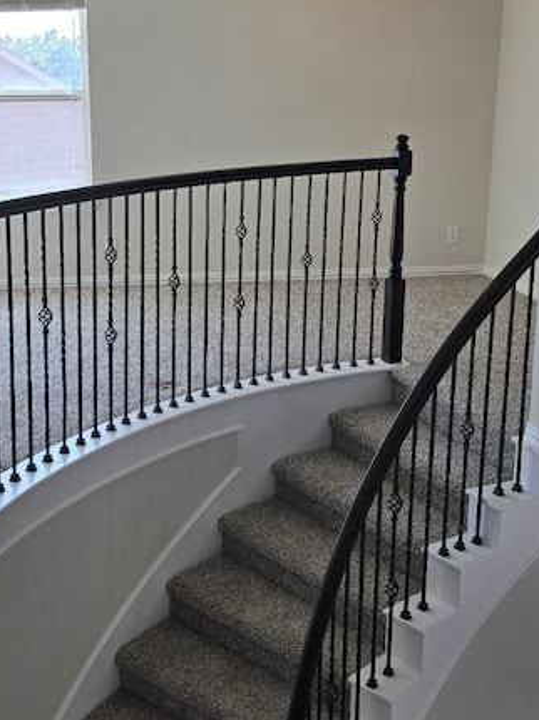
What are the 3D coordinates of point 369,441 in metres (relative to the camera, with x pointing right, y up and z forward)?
(0.43, -0.35, 4.30)

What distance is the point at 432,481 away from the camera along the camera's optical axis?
388 centimetres

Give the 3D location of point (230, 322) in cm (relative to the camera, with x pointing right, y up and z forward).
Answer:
(-23, 22, 534)

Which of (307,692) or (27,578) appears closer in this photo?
(307,692)

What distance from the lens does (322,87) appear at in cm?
592

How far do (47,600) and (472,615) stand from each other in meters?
1.50

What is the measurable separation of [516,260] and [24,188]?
3.59m

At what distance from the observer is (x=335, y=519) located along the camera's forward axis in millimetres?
4180

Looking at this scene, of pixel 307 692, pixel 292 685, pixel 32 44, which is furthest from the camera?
pixel 32 44

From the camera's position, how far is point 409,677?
3.36 m

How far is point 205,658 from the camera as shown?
155 inches

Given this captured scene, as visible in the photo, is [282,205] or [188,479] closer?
[188,479]

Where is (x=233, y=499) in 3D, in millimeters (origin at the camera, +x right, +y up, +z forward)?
(-170, -628, 4347)

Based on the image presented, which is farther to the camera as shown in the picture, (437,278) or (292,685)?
(437,278)

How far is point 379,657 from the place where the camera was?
3522 mm

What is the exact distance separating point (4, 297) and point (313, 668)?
3855 mm

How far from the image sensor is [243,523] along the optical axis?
4.28m

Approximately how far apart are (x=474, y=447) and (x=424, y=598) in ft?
2.45

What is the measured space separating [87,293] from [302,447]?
211 cm

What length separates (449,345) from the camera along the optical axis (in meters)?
3.10

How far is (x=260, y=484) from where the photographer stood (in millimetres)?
4442

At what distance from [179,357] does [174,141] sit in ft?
5.87

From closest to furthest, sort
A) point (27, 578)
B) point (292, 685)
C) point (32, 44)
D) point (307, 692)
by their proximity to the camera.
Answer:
1. point (307, 692)
2. point (27, 578)
3. point (292, 685)
4. point (32, 44)
